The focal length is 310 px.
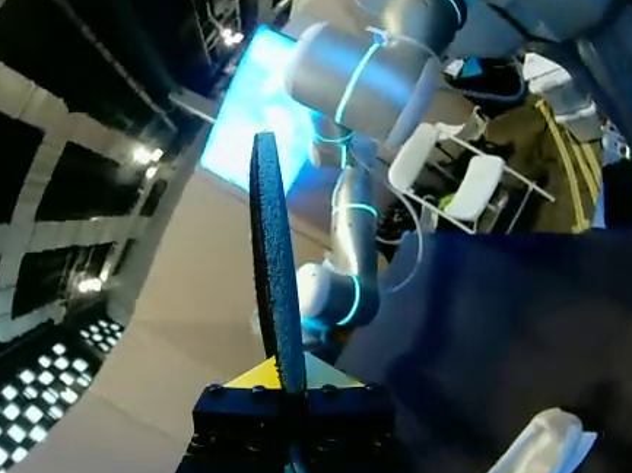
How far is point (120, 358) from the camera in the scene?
2.125 metres

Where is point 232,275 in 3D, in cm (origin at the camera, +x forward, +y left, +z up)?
(243.7, 67.4, -31.6)

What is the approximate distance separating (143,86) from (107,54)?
115.8cm

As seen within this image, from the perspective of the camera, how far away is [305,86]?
33.2 cm

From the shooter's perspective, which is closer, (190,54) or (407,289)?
(407,289)

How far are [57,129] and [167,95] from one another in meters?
2.500

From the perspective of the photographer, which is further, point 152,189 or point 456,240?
point 152,189

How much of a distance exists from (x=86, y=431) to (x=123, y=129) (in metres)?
5.232

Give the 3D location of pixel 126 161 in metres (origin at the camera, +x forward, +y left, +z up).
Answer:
(5.312, 3.848, 1.547)

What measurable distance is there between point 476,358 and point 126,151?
6478mm

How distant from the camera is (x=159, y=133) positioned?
18.646ft

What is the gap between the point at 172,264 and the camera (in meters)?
2.389

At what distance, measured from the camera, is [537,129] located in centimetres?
162.8

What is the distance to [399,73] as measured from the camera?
0.318 m

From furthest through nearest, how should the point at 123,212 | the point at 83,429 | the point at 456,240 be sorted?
the point at 123,212 > the point at 83,429 > the point at 456,240

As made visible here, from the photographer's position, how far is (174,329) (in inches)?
97.22

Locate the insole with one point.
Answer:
[275,273]

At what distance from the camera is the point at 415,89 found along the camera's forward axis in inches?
12.82
